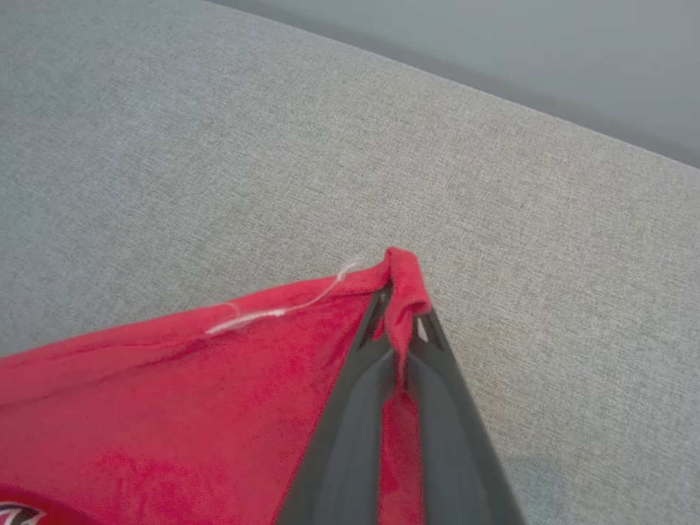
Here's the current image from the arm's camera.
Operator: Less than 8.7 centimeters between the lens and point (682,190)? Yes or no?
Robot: no
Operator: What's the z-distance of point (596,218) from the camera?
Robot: about 20.0 centimeters
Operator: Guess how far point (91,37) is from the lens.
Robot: about 28.6 centimeters
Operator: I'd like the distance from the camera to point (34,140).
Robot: about 25.5 centimeters
